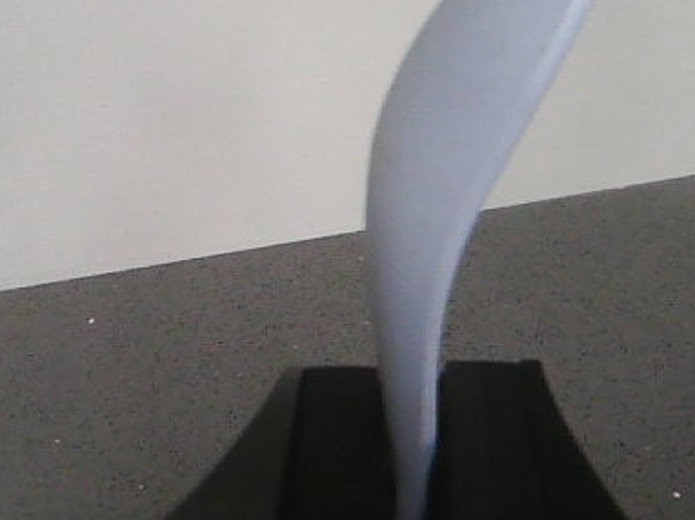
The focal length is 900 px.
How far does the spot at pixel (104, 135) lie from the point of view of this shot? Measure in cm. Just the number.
62.4

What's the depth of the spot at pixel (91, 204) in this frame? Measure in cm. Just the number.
65.4

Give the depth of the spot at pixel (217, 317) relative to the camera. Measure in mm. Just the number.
642

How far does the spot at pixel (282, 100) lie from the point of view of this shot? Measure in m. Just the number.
0.635

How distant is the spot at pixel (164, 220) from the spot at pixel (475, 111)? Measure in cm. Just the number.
59.3

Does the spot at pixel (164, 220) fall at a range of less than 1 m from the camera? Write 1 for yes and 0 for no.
1

